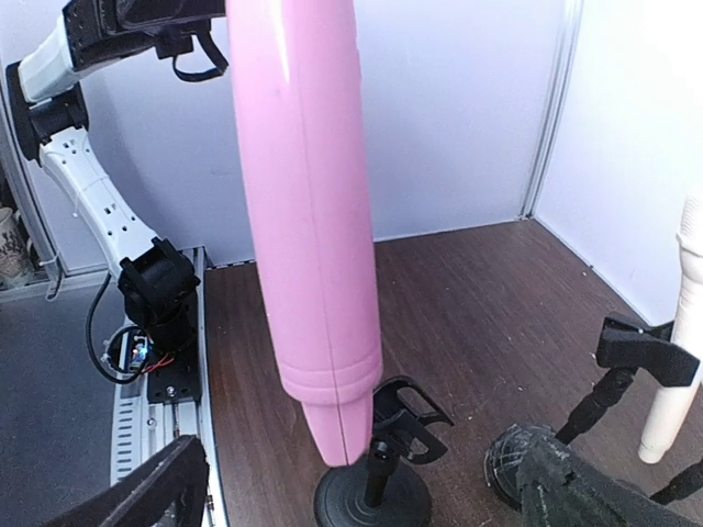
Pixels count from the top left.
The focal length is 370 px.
> Verify: the surface at <526, 242> has smaller depth from the camera than the surface at <333, 158>.
no
> what is distance of the surface at <419, 33> to the camera
20.9 inches
> How far from the camera would you say the surface at <374, 276> is?
4.0 inches
> How much farther away does the surface at <441, 220> sit than the surface at <60, 56>?
22.3 inches
